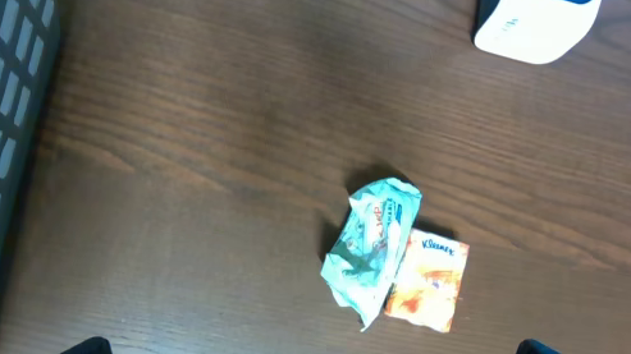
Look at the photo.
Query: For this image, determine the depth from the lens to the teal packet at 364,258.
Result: 31.9 cm.
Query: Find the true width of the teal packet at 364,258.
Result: 4.8 cm.
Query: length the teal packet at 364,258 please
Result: 10.9 cm.
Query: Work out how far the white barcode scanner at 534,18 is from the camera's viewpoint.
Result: 35.7 cm.
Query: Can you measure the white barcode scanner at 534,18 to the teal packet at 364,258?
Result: 25.8 cm.
